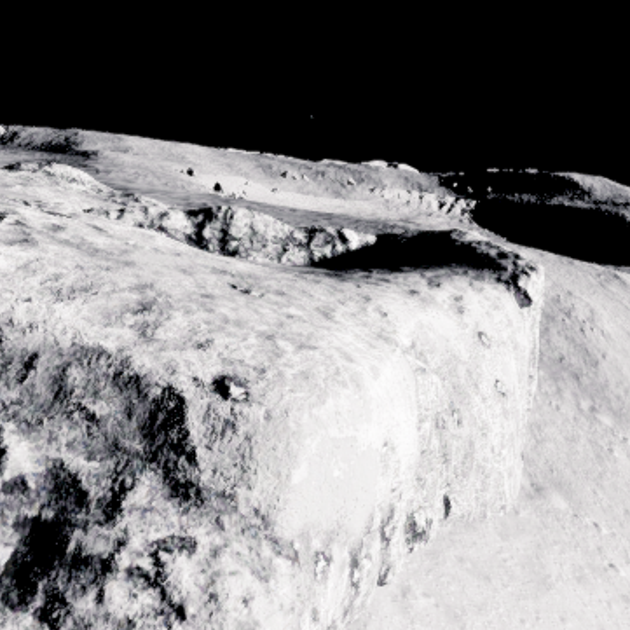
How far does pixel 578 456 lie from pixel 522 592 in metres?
14.5

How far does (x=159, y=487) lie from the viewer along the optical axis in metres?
6.48

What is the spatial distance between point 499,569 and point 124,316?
9.61 metres

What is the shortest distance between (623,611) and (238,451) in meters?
12.1

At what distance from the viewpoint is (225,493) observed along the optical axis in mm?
6545

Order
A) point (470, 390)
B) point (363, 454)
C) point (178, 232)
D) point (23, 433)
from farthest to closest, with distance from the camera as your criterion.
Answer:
point (178, 232) > point (470, 390) > point (363, 454) > point (23, 433)

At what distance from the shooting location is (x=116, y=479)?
648cm

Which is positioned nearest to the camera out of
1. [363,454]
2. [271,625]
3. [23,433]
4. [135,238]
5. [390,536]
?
[271,625]

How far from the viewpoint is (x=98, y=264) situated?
30.9 ft

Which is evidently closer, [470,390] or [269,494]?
[269,494]

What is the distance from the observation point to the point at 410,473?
33.8 feet

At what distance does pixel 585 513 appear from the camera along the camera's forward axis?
59.7ft

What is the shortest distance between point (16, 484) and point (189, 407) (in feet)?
6.31

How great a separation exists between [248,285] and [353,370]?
4.07 meters

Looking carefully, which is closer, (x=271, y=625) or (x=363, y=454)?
(x=271, y=625)

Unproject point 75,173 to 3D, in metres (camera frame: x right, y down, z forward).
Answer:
(-15.33, -8.82, 41.47)

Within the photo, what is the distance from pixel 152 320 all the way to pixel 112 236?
192 inches

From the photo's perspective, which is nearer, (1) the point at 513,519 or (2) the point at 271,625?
(2) the point at 271,625

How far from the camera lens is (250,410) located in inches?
276

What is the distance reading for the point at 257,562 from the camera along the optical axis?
6283 millimetres

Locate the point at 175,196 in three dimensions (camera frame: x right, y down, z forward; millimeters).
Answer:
(-17782, -14898, 80894)

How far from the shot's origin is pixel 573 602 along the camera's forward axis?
11.6 m

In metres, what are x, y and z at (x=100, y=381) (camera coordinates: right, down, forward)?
(-2.51, 0.85, 7.07)
